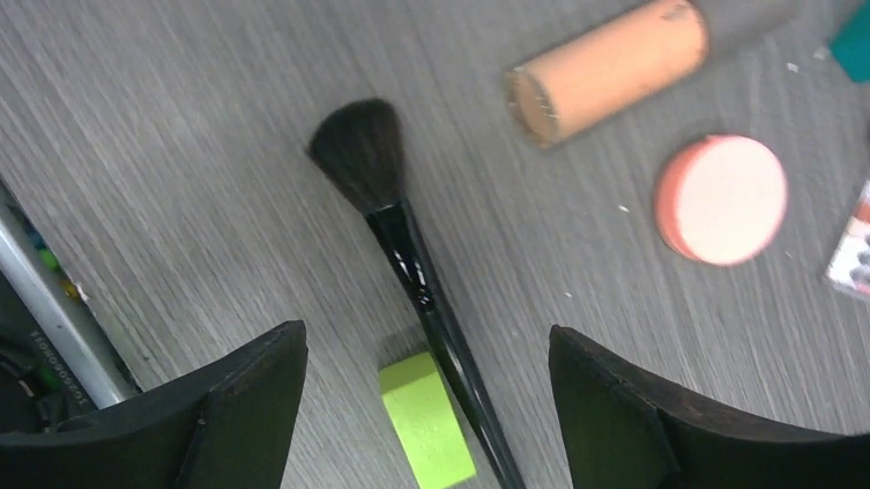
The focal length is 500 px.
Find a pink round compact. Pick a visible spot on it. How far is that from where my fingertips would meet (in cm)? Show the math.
Where the fingertips would meet: pixel (424, 340), depth ≈ 14.9 cm
Pink round compact: pixel (720, 208), depth ≈ 21.3 cm
Forward = object depth − fingertip depth = 21.3 − 14.9 = 6.4 cm
Right of the fingertips ≈ 12.6 cm
Down from the fingertips ≈ -4.9 cm
Distance = √(forward² + right² + down²) = √(6.4² + 12.6² + (-4.9)²) = 15.0 cm
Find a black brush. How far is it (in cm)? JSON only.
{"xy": [356, 141], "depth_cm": 19.3}
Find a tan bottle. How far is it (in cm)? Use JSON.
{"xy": [639, 52], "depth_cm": 18.2}
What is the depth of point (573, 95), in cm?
18.1
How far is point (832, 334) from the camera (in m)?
0.258
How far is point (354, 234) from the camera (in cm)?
20.3
